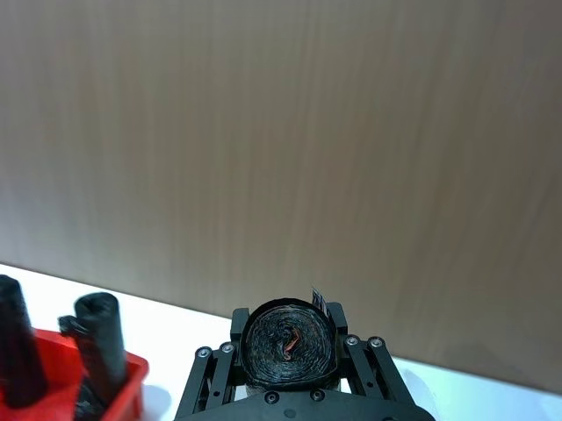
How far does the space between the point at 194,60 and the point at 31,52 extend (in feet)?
0.75

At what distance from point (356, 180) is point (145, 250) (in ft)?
1.12

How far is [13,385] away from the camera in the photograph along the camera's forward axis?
0.38 metres

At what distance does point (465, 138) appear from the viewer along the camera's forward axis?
14.97 inches

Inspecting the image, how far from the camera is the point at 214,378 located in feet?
0.42

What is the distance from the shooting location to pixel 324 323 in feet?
0.46

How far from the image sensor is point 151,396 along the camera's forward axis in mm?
429

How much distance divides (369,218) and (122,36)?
0.38 meters

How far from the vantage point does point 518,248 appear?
0.42m

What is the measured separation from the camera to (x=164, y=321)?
0.55 metres

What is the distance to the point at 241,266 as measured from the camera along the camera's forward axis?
0.52m

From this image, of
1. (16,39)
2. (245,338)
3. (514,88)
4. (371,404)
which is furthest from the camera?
(16,39)

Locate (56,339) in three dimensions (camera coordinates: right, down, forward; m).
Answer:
(-0.262, 0.152, 0.403)

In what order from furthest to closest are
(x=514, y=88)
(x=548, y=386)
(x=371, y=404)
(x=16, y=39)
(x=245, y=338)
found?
1. (x=548, y=386)
2. (x=16, y=39)
3. (x=514, y=88)
4. (x=245, y=338)
5. (x=371, y=404)

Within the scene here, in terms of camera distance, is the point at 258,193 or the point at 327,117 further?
the point at 258,193

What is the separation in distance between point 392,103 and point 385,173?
8.2 cm

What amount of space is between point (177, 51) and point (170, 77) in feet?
0.11

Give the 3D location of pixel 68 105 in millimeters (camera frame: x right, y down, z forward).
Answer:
(-288, -144, 467)

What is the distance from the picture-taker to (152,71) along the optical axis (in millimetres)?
423

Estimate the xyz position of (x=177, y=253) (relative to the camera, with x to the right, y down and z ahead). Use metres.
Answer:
(-0.156, 0.065, 0.531)

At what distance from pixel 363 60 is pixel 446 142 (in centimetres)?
13.1

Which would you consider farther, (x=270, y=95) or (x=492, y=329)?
(x=492, y=329)

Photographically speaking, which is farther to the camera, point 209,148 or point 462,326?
point 462,326
